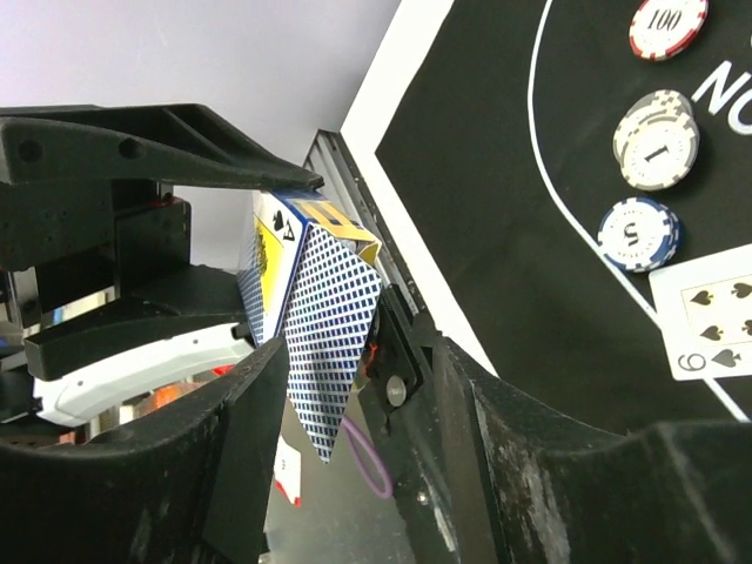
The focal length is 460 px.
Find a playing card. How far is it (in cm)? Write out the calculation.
Location: (700, 294)
Endpoints: (699, 259), (727, 376)
Size in the image = sqrt((727 - 699)**2 + (376 - 259)**2) = 120 px
Real size ~ 6.3 cm
Depth = focal length * real size / size in the image = 460 * 6.3 / 120 = 24.1 cm
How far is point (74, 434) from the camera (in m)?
0.44
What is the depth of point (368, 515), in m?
0.49
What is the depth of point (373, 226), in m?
0.53
